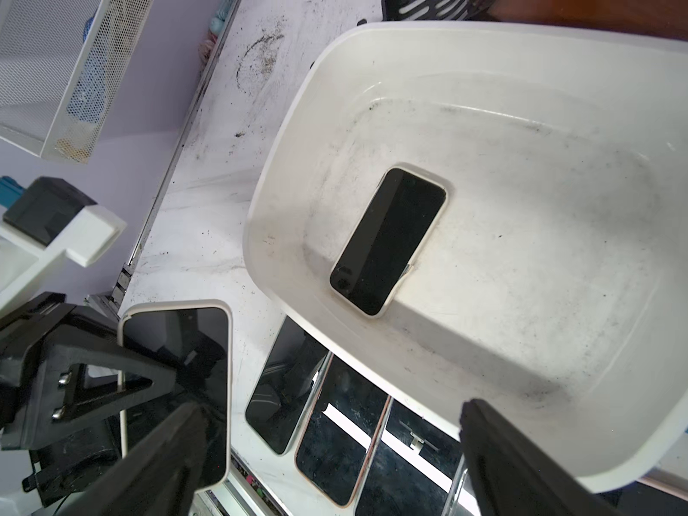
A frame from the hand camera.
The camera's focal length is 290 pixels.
What's the as-the-crow-flies distance from the spot at pixel (120, 170) to the spot at pixel (644, 487) (m)?
Answer:
0.75 m
How far does the spot at pixel (644, 487) lie from the point of view of this shot (m)?
Answer:
0.22 m
I want to know how far the spot at pixel (258, 301) is from the camera. Measure in m.
Answer:
0.39 m
How far is the spot at pixel (391, 449) from the spot at pixel (615, 425) (m)?
Answer:
0.18 m
So is the spot at pixel (391, 449) further from the camera than 0.4 m, would you say?
Answer:
Nope
Tell me how far into the scene the spot at pixel (505, 414) sits, measured from the camera. Measure in m.
Answer:
0.24 m
Estimate the camera's range to the spot at pixel (120, 170). Measure in m.
Answer:
0.51 m
Which is nearest the camera out of the spot at pixel (615, 425) and the spot at pixel (493, 98)?
Answer:
The spot at pixel (615, 425)
